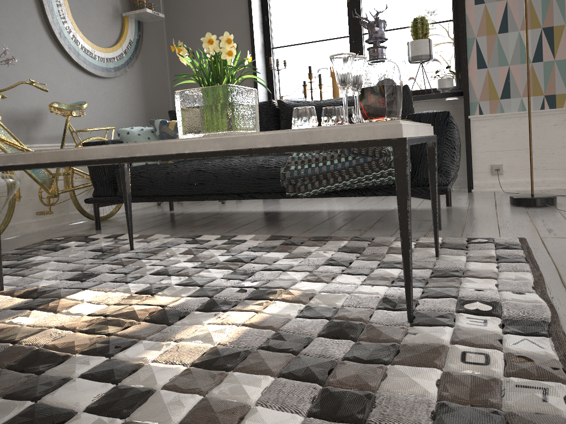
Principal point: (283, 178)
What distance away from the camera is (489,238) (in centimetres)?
204

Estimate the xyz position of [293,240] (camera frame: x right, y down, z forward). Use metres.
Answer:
(0.05, 0.29, 2.27)

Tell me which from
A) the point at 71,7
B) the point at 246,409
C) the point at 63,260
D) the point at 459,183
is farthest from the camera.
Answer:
the point at 459,183

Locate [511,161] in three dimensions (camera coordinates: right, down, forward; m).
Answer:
(1.75, -0.13, 3.74)

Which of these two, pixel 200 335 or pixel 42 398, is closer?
pixel 42 398

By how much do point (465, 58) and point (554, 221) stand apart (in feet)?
5.77

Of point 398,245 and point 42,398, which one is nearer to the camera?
point 42,398

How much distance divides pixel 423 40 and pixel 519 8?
0.71 m

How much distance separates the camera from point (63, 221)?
357 centimetres

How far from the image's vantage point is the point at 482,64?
3756 millimetres

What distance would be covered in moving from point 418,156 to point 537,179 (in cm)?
179

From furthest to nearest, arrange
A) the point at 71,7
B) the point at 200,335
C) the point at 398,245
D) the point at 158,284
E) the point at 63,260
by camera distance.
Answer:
the point at 71,7 → the point at 63,260 → the point at 398,245 → the point at 158,284 → the point at 200,335

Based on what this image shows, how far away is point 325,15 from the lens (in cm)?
3565

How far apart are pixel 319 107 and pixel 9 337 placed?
7.41 ft

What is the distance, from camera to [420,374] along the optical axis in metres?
0.90

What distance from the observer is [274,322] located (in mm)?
1238

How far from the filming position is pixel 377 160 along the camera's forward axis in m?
2.38

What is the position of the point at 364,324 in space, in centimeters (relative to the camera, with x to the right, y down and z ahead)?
(20, 35, 118)

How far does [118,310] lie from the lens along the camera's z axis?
1.43m

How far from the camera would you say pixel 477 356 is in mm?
957

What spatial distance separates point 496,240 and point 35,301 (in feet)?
5.65

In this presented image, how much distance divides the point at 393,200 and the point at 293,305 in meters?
2.42

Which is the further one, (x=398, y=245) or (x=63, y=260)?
(x=63, y=260)
